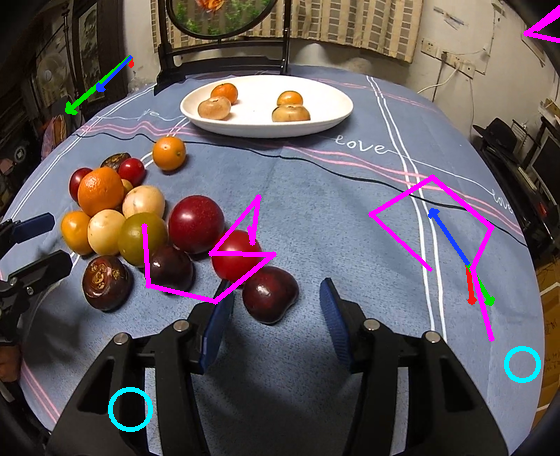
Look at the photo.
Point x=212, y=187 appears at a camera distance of 18.8 cm.
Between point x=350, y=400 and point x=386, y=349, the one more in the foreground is point x=386, y=349.
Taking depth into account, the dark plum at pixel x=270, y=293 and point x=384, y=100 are 44.4 cm apart.
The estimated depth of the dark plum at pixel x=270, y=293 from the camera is 10.9 cm.
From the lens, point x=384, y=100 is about 34.6 cm away.
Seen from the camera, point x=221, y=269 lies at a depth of 12.2 cm.
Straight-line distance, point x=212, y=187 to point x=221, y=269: 9.3 cm.
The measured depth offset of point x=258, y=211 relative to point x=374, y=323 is 9.4 cm.
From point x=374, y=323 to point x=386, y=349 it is 1.5 cm.
